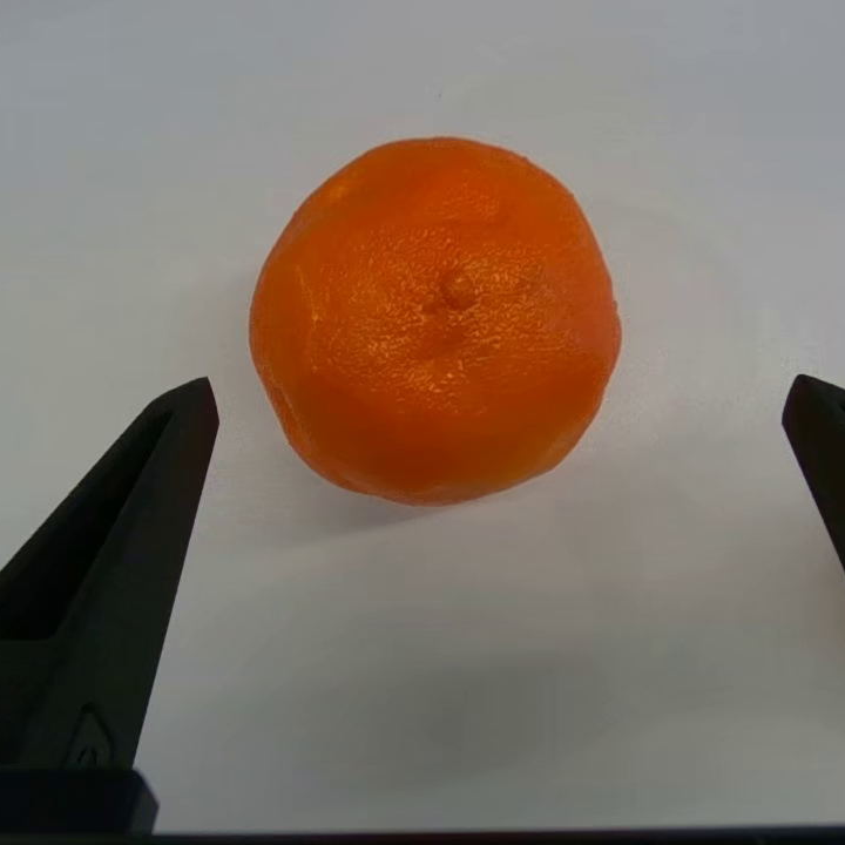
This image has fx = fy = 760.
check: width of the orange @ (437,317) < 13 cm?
yes
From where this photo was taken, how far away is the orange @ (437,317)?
It's 0.130 m away.
